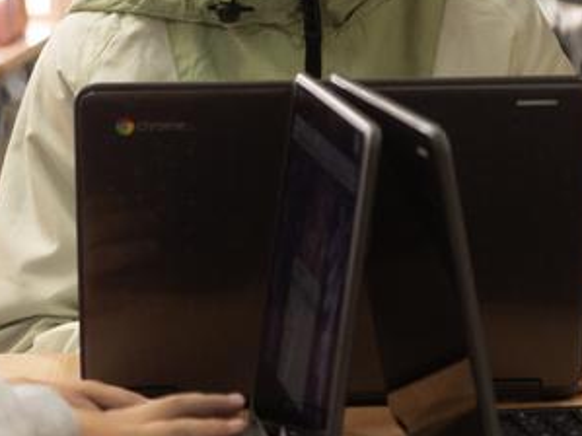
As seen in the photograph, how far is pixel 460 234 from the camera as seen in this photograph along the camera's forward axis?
112cm

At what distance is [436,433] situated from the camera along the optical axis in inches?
50.4

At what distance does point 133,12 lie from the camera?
1.85m

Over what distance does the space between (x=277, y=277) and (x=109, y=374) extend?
6.1 inches

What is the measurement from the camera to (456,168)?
1.38 m

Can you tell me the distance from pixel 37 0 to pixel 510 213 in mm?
3262

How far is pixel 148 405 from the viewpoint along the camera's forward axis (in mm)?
1326

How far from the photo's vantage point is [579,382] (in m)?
1.48

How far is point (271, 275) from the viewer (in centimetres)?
138

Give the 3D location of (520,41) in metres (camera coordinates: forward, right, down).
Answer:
(1.87, 0.21, -0.16)

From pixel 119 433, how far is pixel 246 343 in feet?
0.60

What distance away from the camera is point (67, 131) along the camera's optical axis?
180 centimetres

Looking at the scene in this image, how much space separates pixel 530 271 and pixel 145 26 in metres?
0.57

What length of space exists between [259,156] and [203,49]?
1.55 ft

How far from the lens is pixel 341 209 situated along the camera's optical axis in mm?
1192

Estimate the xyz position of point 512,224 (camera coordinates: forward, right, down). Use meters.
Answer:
(1.39, 0.15, 0.00)

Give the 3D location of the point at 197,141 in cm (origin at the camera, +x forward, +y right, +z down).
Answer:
(139, -6, -5)
